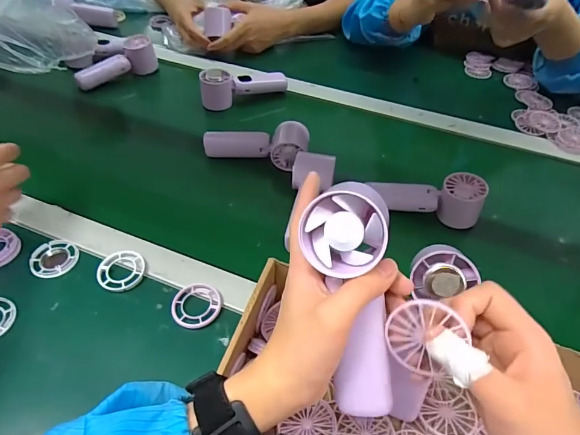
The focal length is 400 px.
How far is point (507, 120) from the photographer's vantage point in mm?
710

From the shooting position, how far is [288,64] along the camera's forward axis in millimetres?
898

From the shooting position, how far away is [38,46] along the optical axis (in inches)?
10.43

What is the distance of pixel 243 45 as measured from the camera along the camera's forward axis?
0.829 m

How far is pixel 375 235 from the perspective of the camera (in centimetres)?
24.6

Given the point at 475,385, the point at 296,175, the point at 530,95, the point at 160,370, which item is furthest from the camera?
the point at 530,95

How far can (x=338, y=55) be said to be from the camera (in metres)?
0.915

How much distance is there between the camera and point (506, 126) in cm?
70.2

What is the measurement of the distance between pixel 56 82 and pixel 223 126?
1043mm

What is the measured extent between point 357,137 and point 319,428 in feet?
2.231

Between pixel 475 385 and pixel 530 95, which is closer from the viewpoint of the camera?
pixel 475 385

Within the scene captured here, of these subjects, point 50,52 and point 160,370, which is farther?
point 160,370

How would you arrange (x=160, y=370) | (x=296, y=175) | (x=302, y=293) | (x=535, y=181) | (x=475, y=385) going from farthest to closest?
(x=535, y=181) → (x=296, y=175) → (x=160, y=370) → (x=302, y=293) → (x=475, y=385)

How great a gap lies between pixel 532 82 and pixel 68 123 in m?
1.486

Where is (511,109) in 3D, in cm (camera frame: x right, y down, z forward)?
(40.5, -19.8, 73.1)

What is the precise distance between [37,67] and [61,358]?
0.943ft

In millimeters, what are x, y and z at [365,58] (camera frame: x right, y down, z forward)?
(170, -357, 900)

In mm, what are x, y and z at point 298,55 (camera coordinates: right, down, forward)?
(19, -371, 914)

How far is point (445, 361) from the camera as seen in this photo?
0.232 metres

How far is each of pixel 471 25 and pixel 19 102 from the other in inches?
59.50

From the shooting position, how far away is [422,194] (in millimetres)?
537

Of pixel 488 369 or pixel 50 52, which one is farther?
pixel 50 52

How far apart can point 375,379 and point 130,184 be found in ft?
2.011
